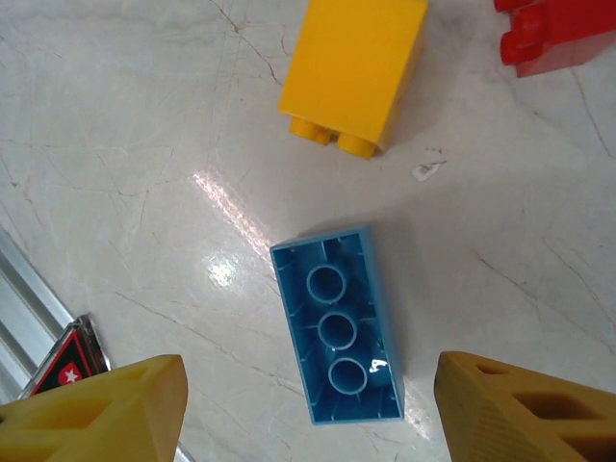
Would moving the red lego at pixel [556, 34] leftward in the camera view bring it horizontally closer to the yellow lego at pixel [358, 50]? yes
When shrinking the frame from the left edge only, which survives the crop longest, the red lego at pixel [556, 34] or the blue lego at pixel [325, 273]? the red lego
